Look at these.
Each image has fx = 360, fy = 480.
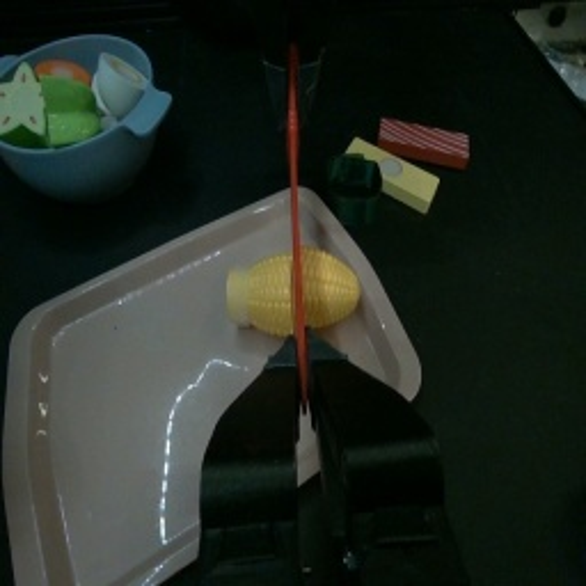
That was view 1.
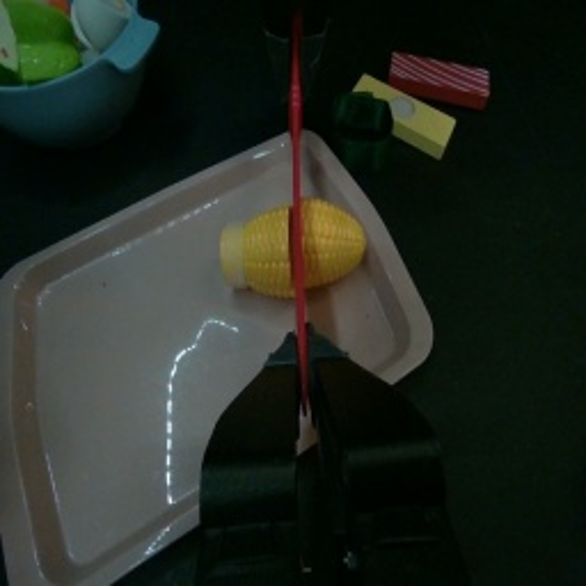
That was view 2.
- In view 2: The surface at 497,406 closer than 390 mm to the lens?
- Yes
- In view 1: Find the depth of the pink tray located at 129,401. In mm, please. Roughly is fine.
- About 184 mm
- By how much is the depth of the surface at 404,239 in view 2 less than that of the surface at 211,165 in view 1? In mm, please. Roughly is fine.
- 69 mm
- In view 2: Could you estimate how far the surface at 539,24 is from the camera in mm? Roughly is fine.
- About 269 mm
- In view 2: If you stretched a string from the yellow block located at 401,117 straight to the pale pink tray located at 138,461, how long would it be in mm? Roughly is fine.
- About 201 mm
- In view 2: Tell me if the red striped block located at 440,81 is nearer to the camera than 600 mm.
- Yes
